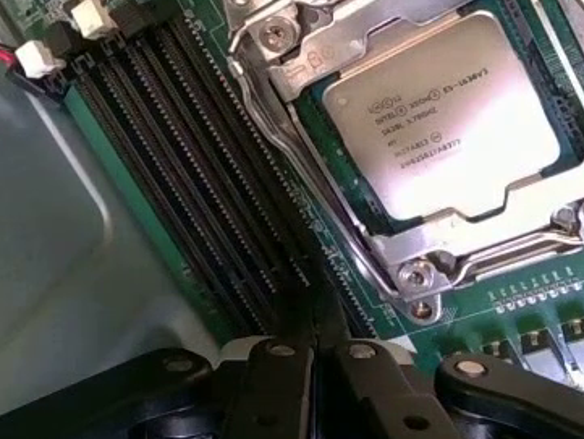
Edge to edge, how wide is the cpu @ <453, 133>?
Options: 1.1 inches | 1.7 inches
1.7 inches
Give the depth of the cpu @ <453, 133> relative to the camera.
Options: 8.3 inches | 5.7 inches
5.7 inches
